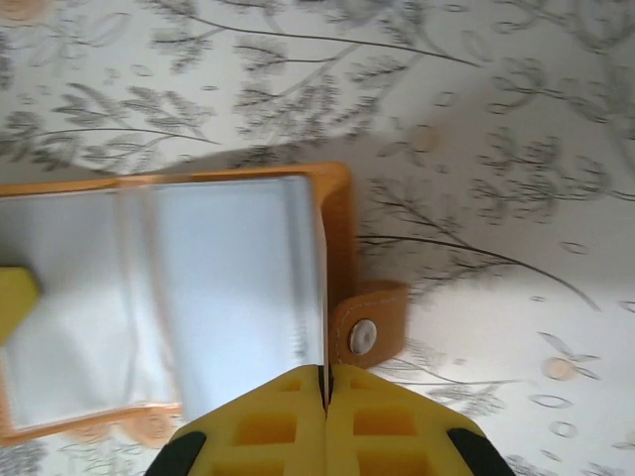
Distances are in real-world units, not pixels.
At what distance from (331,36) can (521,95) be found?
0.205 feet

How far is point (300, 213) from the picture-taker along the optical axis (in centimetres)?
12.5

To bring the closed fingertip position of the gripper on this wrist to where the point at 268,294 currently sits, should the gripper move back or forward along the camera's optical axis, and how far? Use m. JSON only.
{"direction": "forward", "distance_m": 0.040}

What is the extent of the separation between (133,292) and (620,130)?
175mm

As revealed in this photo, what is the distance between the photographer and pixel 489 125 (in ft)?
0.394

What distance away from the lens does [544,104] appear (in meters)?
0.115

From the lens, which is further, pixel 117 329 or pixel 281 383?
pixel 117 329

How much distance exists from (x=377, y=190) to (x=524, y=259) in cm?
5.3

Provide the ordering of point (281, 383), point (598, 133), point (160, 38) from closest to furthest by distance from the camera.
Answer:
1. point (281, 383)
2. point (598, 133)
3. point (160, 38)

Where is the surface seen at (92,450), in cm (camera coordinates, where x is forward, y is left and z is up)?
(19.2, 11.4, -10.7)

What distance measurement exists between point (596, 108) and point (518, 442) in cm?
11.5

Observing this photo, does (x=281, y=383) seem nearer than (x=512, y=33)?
Yes

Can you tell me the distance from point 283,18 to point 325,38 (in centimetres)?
1.6

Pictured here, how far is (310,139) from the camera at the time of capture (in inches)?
5.31

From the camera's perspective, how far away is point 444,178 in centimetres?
12.6

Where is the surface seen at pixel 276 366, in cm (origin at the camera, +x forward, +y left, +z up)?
(13.9, 1.6, -4.6)

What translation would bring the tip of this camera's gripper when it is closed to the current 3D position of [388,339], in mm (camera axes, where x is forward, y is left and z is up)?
(42, -23, 0)

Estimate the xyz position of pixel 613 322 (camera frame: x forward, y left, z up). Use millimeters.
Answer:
(122, -94, -27)

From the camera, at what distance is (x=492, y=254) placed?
127mm

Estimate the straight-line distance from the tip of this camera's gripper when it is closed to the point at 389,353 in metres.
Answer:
0.051

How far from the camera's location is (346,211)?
13.5 cm

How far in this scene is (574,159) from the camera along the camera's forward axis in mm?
116

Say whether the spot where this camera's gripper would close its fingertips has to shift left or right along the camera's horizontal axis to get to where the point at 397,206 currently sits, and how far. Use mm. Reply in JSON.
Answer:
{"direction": "right", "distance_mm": 25}

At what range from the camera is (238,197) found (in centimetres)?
13.1

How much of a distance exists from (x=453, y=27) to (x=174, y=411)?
180mm

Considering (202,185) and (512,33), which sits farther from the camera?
(202,185)

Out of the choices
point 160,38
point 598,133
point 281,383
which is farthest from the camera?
point 160,38
